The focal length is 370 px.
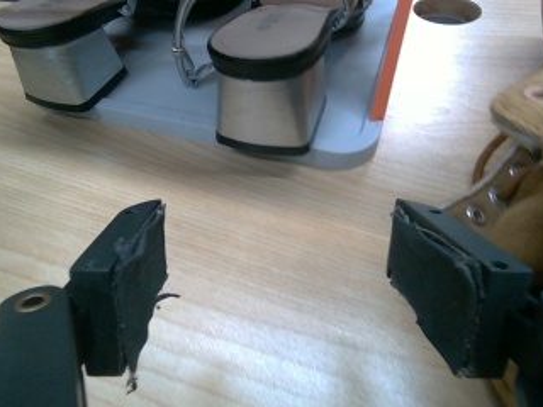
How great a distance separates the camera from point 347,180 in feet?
0.637

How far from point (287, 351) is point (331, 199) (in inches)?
3.06

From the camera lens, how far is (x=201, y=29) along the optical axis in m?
0.284

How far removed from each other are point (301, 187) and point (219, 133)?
0.052m

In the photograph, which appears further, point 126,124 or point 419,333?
point 126,124

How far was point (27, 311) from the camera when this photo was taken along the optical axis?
2.34 inches

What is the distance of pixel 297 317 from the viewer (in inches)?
5.91

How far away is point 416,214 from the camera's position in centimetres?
9.3

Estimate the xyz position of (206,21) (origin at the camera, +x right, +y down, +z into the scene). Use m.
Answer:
(-0.053, -0.147, 0.293)

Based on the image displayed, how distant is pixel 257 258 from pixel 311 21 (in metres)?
0.115

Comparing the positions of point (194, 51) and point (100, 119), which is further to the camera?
point (194, 51)

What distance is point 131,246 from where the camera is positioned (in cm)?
7.3

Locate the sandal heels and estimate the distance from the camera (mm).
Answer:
(272,85), 165 mm

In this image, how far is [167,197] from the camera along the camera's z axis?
0.191 meters

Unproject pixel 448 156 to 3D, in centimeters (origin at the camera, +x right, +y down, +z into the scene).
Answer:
(9.3, -2.5, 20.2)

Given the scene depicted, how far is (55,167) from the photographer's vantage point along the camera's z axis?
0.208 m

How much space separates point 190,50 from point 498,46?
21.5 cm

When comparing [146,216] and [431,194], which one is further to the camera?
[431,194]
